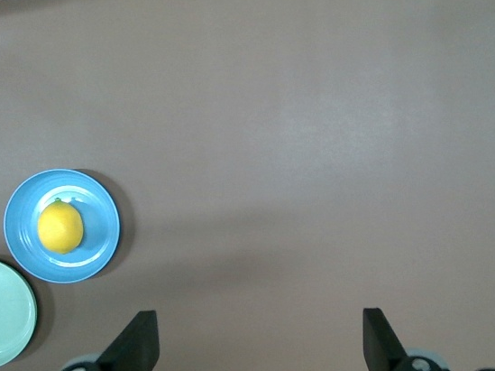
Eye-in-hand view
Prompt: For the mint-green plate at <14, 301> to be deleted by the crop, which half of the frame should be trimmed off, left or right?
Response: left

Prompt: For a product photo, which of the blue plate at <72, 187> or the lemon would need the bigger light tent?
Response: the blue plate

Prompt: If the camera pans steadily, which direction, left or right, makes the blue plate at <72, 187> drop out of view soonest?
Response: right

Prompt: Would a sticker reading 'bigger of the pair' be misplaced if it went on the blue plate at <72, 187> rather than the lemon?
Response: no

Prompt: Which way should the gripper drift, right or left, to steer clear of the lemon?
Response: right

